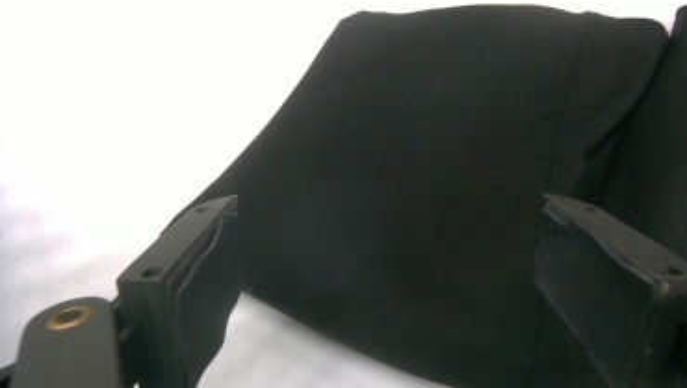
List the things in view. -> black fabric, gripper fingers, white surface
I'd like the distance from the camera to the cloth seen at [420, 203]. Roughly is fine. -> Somewhere near 0.15 m.
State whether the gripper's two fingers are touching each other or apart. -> apart
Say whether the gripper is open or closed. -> The gripper is open.
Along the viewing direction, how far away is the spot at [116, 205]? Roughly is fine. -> That's 0.15 m.
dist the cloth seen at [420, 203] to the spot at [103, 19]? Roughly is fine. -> Close to 0.18 m.
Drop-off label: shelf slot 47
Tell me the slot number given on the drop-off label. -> The slot number is 47.
